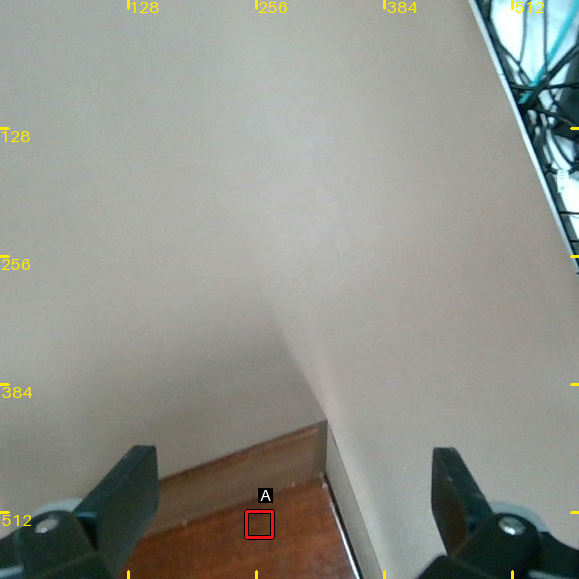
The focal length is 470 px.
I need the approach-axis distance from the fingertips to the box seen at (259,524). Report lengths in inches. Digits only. 6.9
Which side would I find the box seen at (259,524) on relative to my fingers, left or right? left
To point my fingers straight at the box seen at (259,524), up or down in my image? down
